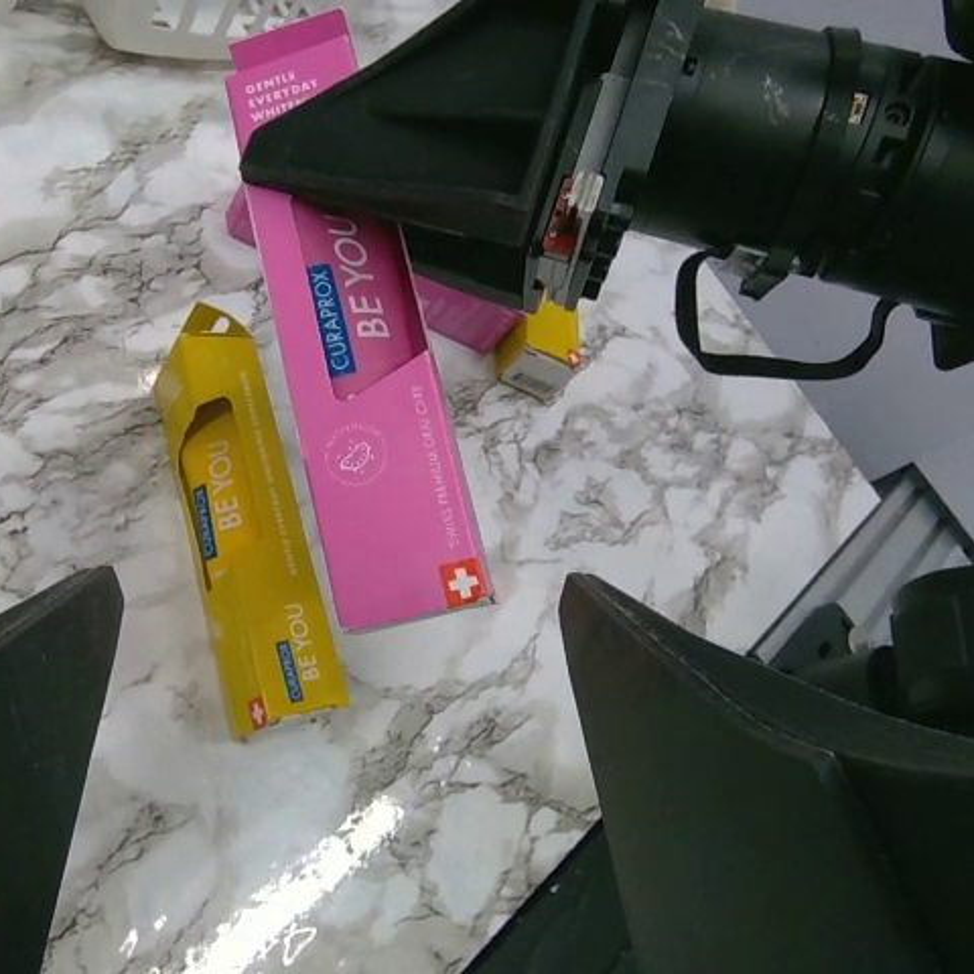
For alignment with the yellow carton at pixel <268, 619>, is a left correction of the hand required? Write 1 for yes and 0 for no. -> 1
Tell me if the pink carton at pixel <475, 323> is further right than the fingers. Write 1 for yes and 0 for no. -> 1
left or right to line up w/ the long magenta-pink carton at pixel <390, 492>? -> right
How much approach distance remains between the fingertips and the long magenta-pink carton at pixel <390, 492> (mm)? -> ~42 mm
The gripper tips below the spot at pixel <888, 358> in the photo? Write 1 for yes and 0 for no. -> 1
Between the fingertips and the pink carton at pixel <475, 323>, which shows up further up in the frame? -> the pink carton at pixel <475, 323>
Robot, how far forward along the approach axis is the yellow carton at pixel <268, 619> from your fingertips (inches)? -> ~2.7 in
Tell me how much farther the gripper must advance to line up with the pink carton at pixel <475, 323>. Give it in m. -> ~0.272 m
